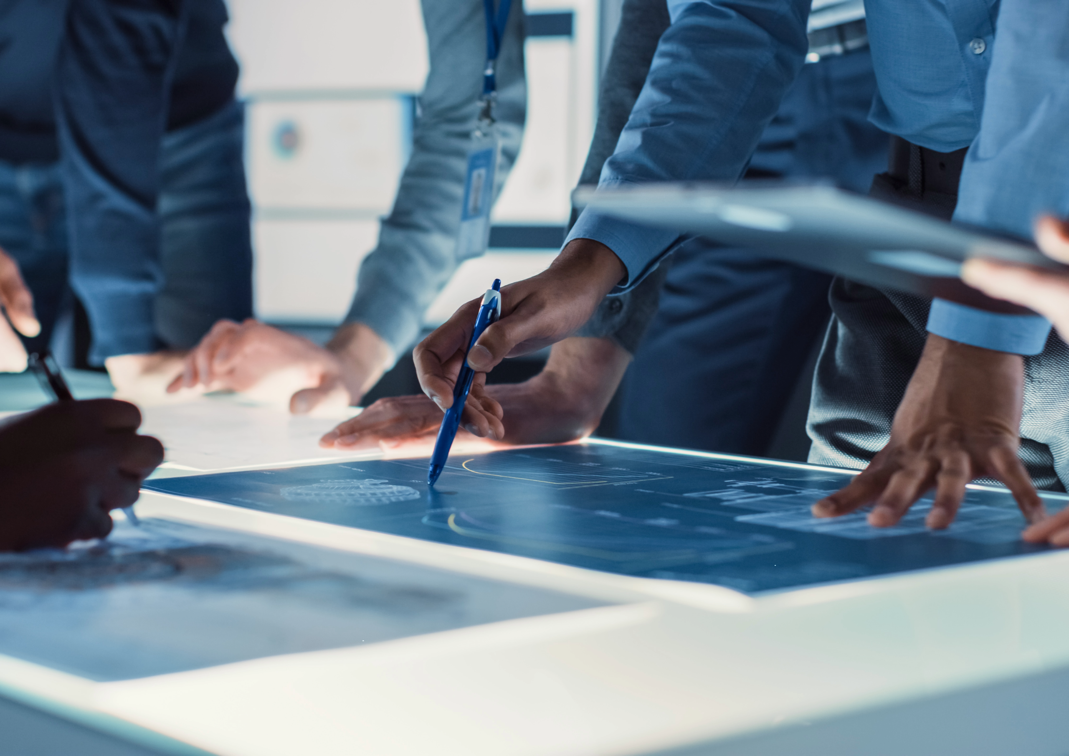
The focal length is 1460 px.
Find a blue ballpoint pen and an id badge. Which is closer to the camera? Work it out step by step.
Blue ballpoint pen: pixel (463, 385), depth ≈ 95.6 cm
Id badge: pixel (478, 196), depth ≈ 134.0 cm
Depths: 95.6 < 134.0
Closer to the camera: blue ballpoint pen
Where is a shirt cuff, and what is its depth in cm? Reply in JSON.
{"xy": [988, 328], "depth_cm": 88.6}
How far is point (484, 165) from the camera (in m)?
1.342
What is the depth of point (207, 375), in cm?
131.4
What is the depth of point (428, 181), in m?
1.482
